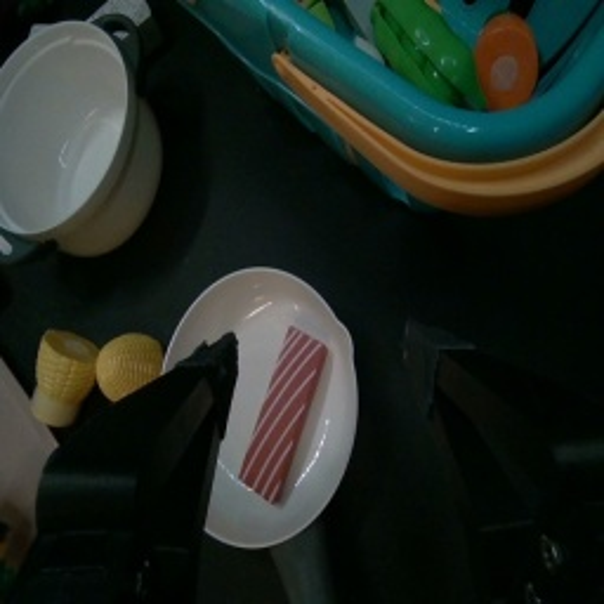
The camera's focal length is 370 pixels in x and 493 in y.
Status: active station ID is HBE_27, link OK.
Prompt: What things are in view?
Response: White pot, pan, striped strip, toy corn, teal basket, gripper

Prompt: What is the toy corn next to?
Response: The white pan

Prompt: Determine whether the red striped strip at (289,414) is positioned at a distance of less than 4 inches from the camera. Format: JSON
Response: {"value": false}

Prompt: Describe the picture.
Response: A gripper reaches over a white pan holding a red striped strip, with toy corn, a white pot and a teal basket of colorful items on a dark surface.

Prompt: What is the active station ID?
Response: HBE_27

